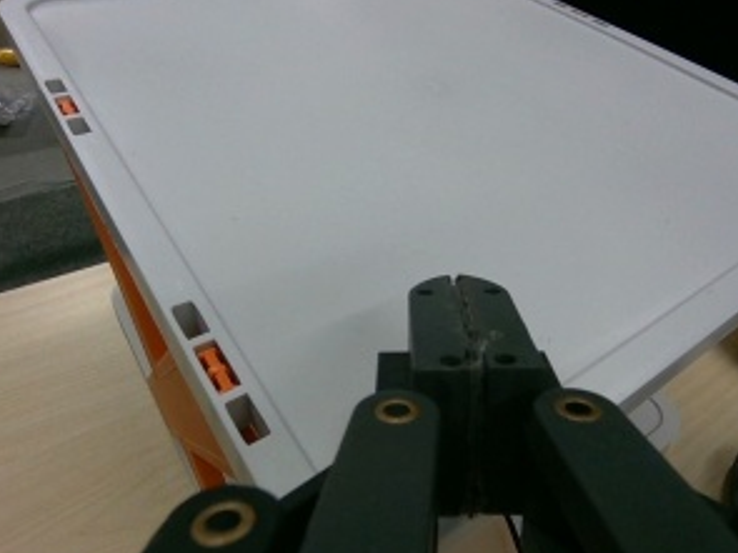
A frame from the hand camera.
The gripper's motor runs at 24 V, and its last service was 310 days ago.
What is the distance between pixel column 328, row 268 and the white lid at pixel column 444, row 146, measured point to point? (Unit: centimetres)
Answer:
6.7
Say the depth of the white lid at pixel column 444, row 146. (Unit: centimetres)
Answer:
17.1
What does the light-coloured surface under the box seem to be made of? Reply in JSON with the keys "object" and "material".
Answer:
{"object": "surface under the box", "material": "wood or wood-look laminate"}
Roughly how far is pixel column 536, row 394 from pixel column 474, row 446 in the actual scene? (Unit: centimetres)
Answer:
1.2
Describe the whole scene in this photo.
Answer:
A dark robot gripper with its jaws closed points out over a large, flat pale grey surface with a raised rim and small slots along its edge. Orange parts show in the slots and down the side beneath it. It stands on a light wood-look surface, with a darker area off to the left.
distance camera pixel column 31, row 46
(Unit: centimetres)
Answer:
19.1
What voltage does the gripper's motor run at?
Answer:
The gripper's motor runs at 24 V.
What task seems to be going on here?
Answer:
Unclear; perhaps handling the lidded box
